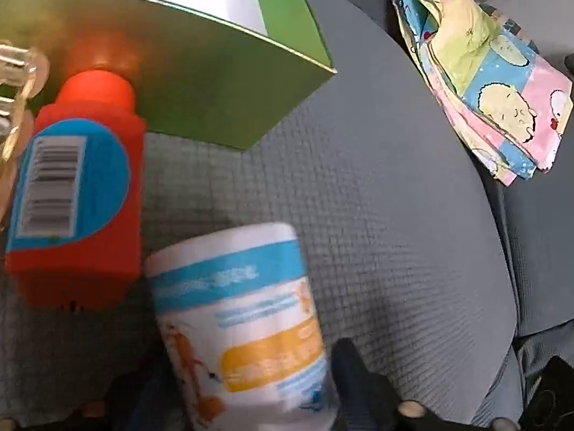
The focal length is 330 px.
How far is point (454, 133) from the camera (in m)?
0.576
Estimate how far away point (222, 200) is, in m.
0.159
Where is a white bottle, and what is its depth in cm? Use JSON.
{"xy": [245, 340], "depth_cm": 8.4}
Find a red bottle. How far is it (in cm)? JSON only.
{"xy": [81, 189], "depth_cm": 7.5}
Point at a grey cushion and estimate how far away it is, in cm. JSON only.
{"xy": [393, 232], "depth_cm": 24.7}
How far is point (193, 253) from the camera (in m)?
0.083
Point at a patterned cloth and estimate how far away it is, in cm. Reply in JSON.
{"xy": [484, 76], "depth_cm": 56.0}
